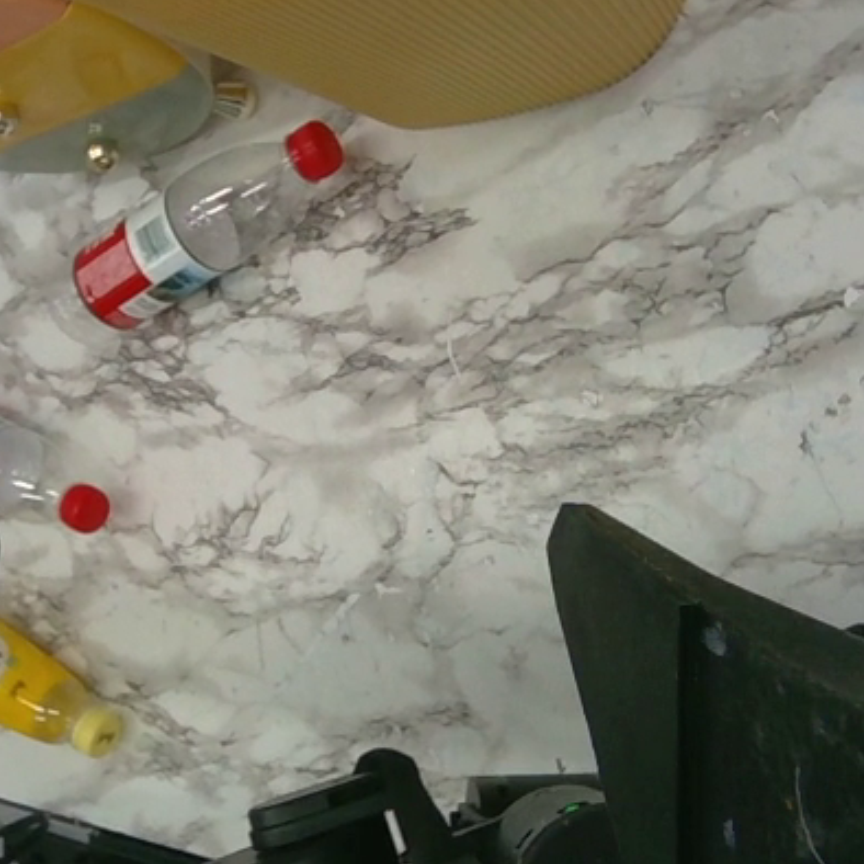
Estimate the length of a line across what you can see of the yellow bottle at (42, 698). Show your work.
Real span ≈ 5.1 cm
Opposite edges: (25, 734), (60, 663)
Apparent span = sqrt((60 - 25)^2 + (734 - 663)^2) = 79 px
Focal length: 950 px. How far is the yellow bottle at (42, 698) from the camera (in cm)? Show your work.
Depth = focal length * real span / apparent span = 950 * 5.1 / 79 = 61.3 cm
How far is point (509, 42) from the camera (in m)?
0.413
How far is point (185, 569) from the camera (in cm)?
62.9
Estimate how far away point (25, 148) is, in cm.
61.5
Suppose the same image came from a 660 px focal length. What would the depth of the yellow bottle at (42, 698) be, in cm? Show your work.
Depth = focal length * real span / apparent span = 660 * 5.1 / 79 = 42.6 cm
